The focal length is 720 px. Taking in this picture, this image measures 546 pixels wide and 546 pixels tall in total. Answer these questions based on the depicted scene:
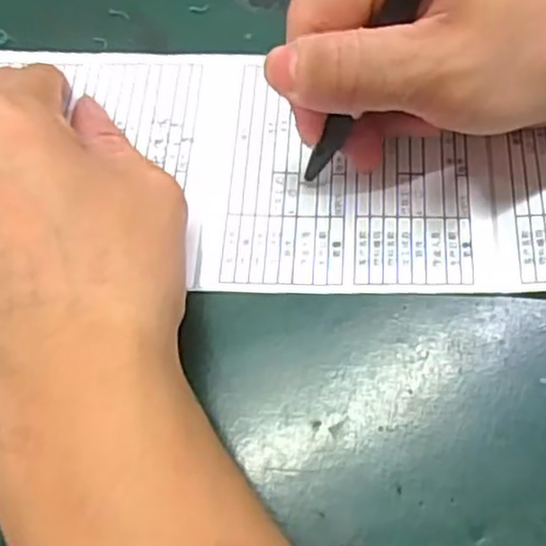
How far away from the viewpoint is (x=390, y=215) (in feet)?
0.823

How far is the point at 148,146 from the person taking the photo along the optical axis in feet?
0.905

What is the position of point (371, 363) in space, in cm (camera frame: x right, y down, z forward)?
(3.2, 2.9, 22.9)

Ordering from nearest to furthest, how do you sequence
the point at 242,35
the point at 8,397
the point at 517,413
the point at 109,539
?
the point at 109,539, the point at 8,397, the point at 517,413, the point at 242,35

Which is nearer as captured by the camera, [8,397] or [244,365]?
[8,397]

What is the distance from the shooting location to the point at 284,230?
25.3cm

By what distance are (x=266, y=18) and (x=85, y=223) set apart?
136 mm

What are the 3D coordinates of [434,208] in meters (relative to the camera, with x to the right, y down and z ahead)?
(0.058, -0.023, 0.250)

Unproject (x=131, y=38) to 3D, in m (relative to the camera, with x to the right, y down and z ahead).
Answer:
(-0.055, -0.095, 0.298)

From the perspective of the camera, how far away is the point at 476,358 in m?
0.225

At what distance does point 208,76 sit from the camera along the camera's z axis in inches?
11.21

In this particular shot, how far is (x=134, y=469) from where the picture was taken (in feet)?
0.585

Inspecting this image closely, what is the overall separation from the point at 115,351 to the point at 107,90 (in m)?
0.135

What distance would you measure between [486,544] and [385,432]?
0.141 ft

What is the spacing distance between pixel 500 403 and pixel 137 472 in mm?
111

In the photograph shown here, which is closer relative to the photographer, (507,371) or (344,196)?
(507,371)

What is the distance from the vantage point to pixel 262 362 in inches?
9.20

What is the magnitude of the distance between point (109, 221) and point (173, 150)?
2.83 inches

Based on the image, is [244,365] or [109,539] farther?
[244,365]

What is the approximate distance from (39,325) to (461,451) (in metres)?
0.125

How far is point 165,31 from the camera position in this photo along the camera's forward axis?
11.73 inches

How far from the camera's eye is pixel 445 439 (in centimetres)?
21.7

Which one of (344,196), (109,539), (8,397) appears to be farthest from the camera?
(344,196)
